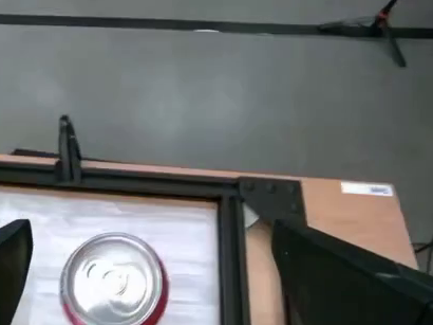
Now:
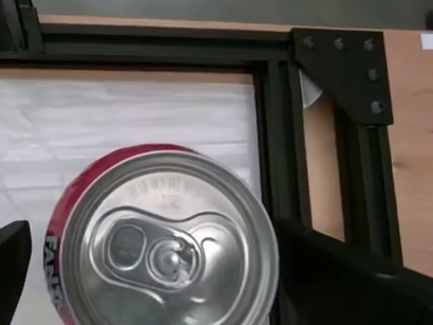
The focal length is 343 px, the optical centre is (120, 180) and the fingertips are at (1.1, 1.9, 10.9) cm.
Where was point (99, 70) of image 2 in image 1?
[117, 195]
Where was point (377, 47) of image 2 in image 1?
[296, 190]
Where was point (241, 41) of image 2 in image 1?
[205, 183]
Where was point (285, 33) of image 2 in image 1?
[235, 178]
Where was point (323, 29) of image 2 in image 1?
[261, 177]
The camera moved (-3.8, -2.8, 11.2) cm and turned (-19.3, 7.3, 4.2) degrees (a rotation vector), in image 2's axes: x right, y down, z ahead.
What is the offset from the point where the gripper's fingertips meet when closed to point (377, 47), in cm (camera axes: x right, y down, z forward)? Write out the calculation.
Match in image 1: (296, 190)
Lens distortion: small
Corrected for the turn = (296, 190) rotated by (19.3, -7.3, -4.2) degrees = (247, 62)
Parallax in x = 247 - 377 = -130 px
Pixels from centre = 247 - 120 = 127 px
Depth = (focal length × move right - pixels from centre × move ahead) / parallax = (343 × (-3.8) - 127 × 11.2) / (-130) = (-1303.4 - 1422.4) / (-130) = -2725.8 / (-130) = 21.0 cm
Right of the camera ≈ 16.0 cm
Down from the camera ≈ -8.3 cm
From the fingertips = (right, down, depth) - fingertips = (16.0, -8.3, 21.0) - (1.1, 1.9, 10.9) = (14.9, -10.2, 10.1) cm
Is that point where the fingertips would close? no
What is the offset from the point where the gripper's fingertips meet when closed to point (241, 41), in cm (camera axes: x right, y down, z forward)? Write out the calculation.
Match in image 1: (205, 183)
Lens distortion: small
Corrected for the turn = (205, 183) rotated by (19.3, -7.3, -4.2) degrees = (159, 60)
Parallax in x = 159 - 241 = -82 px
Pixels from centre = 159 - 120 = 39 px
Depth = (focal length × move right - pixels from centre × move ahead) / parallax = (343 × (-3.8) - 39 × 11.2) / (-82) = (-1303.4 - 436.8) / (-82) = -1740.2 / (-82) = 21.2 cm
Right of the camera ≈ 7.6 cm
Down from the camera ≈ -8.7 cm
From the fingertips = (right, down, depth) - fingertips = (7.6, -8.7, 21.2) - (1.1, 1.9, 10.9) = (6.5, -10.6, 10.3) cm
Is that point where the fingertips would close? no
